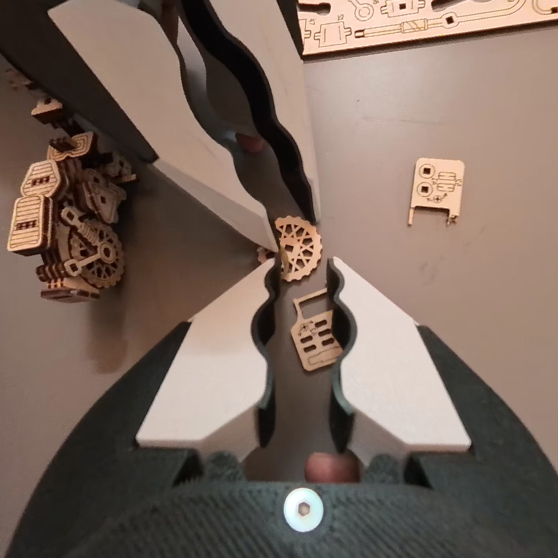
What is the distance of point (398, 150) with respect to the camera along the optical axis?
155 millimetres

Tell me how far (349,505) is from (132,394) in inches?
2.06

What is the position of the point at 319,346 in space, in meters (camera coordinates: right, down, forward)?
(0.020, 0.032, 0.148)

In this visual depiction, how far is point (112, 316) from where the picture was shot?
7.01 inches

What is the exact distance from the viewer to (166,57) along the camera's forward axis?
0.336 ft

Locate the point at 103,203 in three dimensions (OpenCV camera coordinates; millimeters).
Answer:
(-81, -35, 160)

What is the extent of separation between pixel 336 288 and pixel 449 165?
85 mm

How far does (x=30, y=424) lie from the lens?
180mm

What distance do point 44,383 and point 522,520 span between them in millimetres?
212

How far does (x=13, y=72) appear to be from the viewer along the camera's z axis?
0.148m

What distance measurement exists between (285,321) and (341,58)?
13.9 cm

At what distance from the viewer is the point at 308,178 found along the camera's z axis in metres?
0.140

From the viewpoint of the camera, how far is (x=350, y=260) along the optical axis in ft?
0.504

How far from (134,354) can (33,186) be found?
0.087 m

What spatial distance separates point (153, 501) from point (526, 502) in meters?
0.062

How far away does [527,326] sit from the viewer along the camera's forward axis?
13.2 cm

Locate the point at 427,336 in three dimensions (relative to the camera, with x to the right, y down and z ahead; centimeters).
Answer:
(4.2, 1.6, 8.5)

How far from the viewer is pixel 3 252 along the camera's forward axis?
199 millimetres
